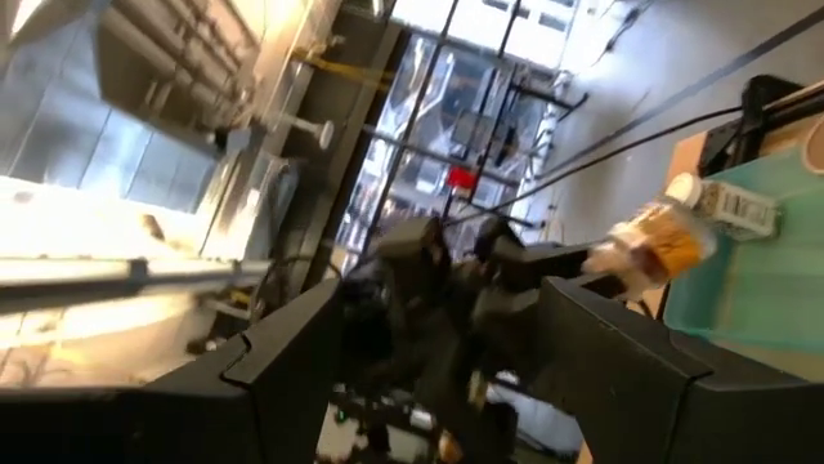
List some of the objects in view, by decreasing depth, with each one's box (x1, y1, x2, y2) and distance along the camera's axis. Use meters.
white labeled bottle: [664, 173, 779, 241]; 0.443 m
green plastic tray: [664, 148, 824, 353]; 0.439 m

